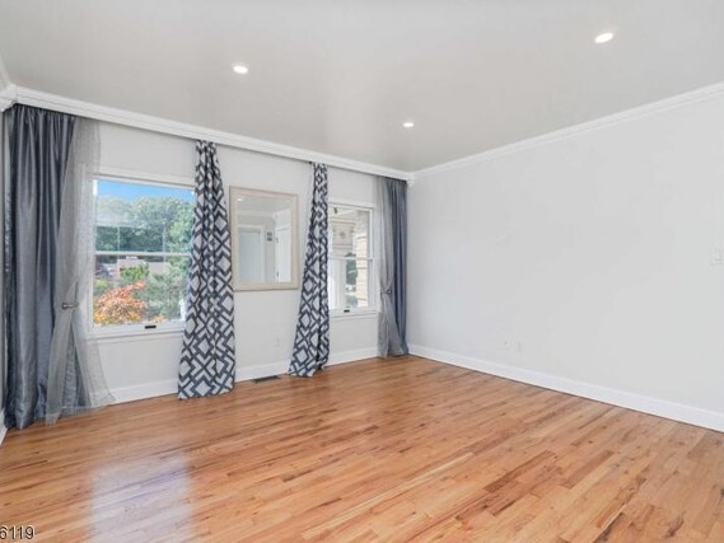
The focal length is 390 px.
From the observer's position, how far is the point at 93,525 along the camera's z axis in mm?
1934

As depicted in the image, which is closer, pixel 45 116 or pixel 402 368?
pixel 45 116

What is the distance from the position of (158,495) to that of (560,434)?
269 centimetres

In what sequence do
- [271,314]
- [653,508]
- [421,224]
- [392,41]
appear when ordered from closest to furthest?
[653,508] < [392,41] < [271,314] < [421,224]

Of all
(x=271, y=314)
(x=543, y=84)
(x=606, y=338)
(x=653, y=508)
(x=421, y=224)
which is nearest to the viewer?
(x=653, y=508)

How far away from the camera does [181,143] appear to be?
13.1ft

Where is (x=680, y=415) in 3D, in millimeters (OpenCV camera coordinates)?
(2564, 1158, 3099)

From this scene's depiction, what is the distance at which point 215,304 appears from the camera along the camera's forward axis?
405 cm

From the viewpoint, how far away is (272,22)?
2269 mm

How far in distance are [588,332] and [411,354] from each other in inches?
97.4

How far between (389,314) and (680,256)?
3.27 m

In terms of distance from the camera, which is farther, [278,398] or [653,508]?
[278,398]

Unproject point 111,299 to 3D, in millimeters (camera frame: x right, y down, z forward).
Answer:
(-2316, 258, 3725)

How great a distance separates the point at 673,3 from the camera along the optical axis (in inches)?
79.8

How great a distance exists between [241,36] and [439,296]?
3799mm

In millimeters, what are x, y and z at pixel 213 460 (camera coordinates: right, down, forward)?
(-955, 1219, 2569)

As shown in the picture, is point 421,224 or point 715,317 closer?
point 715,317

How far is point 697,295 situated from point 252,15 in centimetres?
371

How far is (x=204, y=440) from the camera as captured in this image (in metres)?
2.88

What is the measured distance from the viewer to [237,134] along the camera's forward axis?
13.5ft

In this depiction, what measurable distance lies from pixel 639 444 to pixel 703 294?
129cm

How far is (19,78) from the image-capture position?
2.95 m

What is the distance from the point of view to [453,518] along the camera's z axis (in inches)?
76.6
